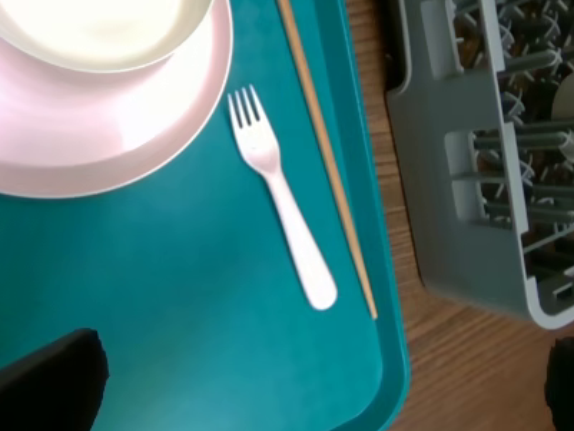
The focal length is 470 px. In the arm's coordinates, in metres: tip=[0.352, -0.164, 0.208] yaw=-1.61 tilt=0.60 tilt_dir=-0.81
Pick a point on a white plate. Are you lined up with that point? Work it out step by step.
White plate: pixel (32, 129)
Spot straight below the gripper: (179, 230)
Error right in the picture ≈ -0.076 m
Error up in the picture ≈ 0.059 m
Picture right, in the arm's axes = (cos(yaw), sin(yaw)) = (cos(-1.61), sin(-1.61)) = (-0.039, -0.999)
Picture up, in the arm's axes = (-sin(yaw), cos(yaw)) = (0.999, -0.039)
Move = error right · picture right + error up · picture up = -0.076 · (-0.039, -0.999) + 0.059 · (0.999, -0.039) = (0.062, 0.074) m
New position = tip + move = (0.352, -0.164) + (0.062, 0.074) = (0.414, -0.090) m
Length of the move = √(0.062² + 0.074²) = 0.097 m
Lined up (within 0.02 m)? 0.097 ≥ 0.02, so no
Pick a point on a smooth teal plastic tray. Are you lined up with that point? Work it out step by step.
Smooth teal plastic tray: pixel (149, 262)
Spot straight below the gripper: (179, 230)
Error right in the picture ≈ -0.017 m
Error up in the picture ≈ -0.019 m
Picture right, in the arm's axes = (cos(yaw), sin(yaw)) = (cos(-1.61), sin(-1.61)) = (-0.039, -0.999)
Picture up, in the arm's axes = (-sin(yaw), cos(yaw)) = (0.999, -0.039)
Move = error right · picture right + error up · picture up = -0.017 · (-0.039, -0.999) + (-0.019) · (0.999, -0.039) = (-0.018, 0.018) m
New position = tip + move = (0.352, -0.164) + (-0.018, 0.018) = (0.334, -0.146) m
Length of the move = √((-0.018)² + 0.018²) = 0.025 m
Lined up (within 0.02 m)? 0.025 ≥ 0.02, so no
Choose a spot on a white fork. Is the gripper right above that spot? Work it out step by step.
White fork: pixel (258, 143)
Spot straight below the gripper: (179, 230)
Error right in the picture ≈ 0.048 m
Error up in the picture ≈ 0.055 m
Picture right, in the arm's axes = (cos(yaw), sin(yaw)) = (cos(-1.61), sin(-1.61)) = (-0.039, -0.999)
Picture up, in the arm's axes = (-sin(yaw), cos(yaw)) = (0.999, -0.039)
Move = error right · picture right + error up · picture up = 0.048 · (-0.039, -0.999) + 0.055 · (0.999, -0.039) = (0.053, -0.050) m
New position = tip + move = (0.352, -0.164) + (0.053, -0.050) = (0.405, -0.214) m
Length of the move = √(0.053² + (-0.050)²) = 0.073 m
Lined up (within 0.02 m)? 0.073 ≥ 0.02, so no
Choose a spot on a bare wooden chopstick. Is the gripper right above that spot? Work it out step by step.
Bare wooden chopstick: pixel (284, 0)
Spot straight below the gripper: (179, 230)
Error right in the picture ≈ 0.065 m
Error up in the picture ≈ 0.148 m
Picture right, in the arm's axes = (cos(yaw), sin(yaw)) = (cos(-1.61), sin(-1.61)) = (-0.039, -0.999)
Picture up, in the arm's axes = (-sin(yaw), cos(yaw)) = (0.999, -0.039)
Move = error right · picture right + error up · picture up = 0.065 · (-0.039, -0.999) + 0.148 · (0.999, -0.039) = (0.145, -0.071) m
New position = tip + move = (0.352, -0.164) + (0.145, -0.071) = (0.497, -0.235) m
Length of the move = √(0.145² + (-0.071)²) = 0.161 m
Lined up (within 0.02 m)? 0.161 ≥ 0.02, so no
